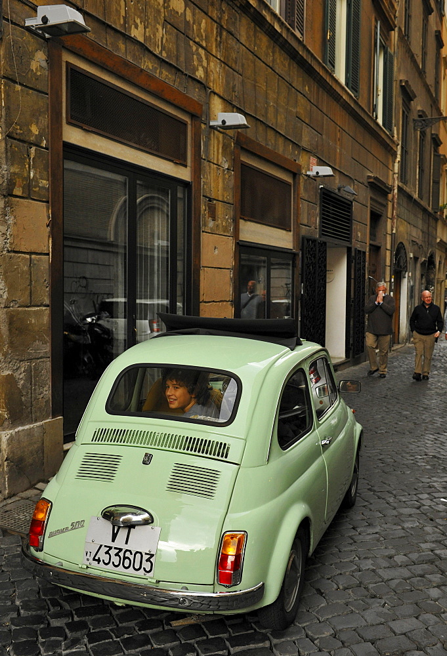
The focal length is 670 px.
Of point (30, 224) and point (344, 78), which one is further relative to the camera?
point (344, 78)

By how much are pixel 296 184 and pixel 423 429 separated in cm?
562

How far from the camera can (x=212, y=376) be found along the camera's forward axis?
3668 mm

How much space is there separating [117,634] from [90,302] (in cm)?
420

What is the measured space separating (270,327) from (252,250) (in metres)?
6.53

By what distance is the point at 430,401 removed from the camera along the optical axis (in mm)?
10547

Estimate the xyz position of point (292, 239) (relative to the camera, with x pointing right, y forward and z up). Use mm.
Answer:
(1267, 12258, 1623)

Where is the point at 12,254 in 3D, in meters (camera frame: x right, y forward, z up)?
(-1.75, 5.54, 0.61)

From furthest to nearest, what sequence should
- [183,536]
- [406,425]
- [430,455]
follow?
[406,425]
[430,455]
[183,536]

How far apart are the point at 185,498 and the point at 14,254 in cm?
323

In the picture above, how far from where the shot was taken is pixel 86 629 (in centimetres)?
325

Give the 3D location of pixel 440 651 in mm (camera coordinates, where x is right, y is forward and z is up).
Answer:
(1015, 3125, -1515)

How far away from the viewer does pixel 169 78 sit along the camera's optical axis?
7.96 m

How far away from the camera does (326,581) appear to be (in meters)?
3.88

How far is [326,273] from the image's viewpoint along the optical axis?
47.1 feet

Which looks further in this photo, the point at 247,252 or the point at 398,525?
the point at 247,252

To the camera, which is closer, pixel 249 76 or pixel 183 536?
pixel 183 536

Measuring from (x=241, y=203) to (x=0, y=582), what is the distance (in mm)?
7534

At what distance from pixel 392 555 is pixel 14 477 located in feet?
9.74

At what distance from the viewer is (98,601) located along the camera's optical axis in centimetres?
354

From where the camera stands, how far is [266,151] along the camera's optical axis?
35.1ft

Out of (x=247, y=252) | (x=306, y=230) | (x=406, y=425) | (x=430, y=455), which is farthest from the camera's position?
(x=306, y=230)

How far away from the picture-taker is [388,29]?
60.5 ft
